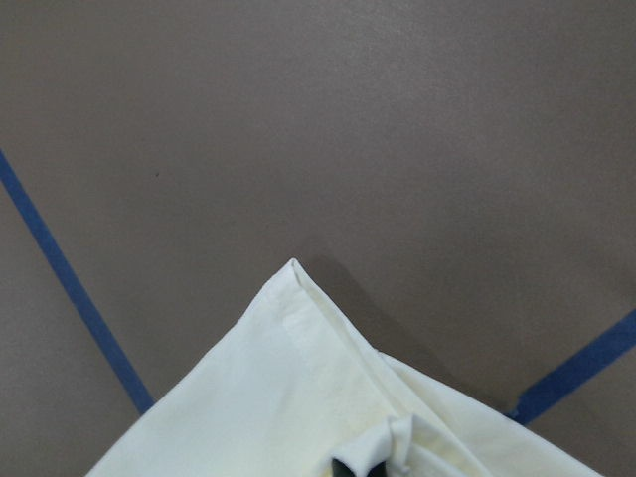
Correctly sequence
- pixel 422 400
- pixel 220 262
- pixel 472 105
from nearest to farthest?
pixel 422 400, pixel 472 105, pixel 220 262

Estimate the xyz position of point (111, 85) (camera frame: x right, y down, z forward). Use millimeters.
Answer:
(-114, -83, 253)

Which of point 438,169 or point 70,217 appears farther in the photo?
point 70,217

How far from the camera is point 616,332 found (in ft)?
0.562

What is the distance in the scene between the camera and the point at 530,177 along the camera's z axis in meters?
0.187

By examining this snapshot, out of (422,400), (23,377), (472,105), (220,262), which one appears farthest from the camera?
(23,377)

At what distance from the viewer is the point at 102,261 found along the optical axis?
9.51 inches

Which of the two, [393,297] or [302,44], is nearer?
[393,297]

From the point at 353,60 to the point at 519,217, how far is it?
0.338 feet

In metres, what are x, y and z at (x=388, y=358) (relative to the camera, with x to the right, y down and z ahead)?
(0.028, 0.049, 0.185)

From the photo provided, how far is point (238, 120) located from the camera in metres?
0.228

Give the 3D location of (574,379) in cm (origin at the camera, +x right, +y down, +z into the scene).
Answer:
(9.7, 5.4, 17.4)

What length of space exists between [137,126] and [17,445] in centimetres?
18.2

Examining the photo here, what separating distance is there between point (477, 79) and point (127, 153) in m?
0.178

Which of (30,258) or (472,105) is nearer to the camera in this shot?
(472,105)

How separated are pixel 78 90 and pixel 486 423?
26.5 cm

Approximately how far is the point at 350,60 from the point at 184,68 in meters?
0.089

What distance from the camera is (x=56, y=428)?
0.781 ft

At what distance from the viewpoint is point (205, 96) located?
0.235 m

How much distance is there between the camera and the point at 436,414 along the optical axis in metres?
0.170

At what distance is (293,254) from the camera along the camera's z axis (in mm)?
212

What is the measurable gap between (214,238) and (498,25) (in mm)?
160

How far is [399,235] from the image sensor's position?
19.9 cm
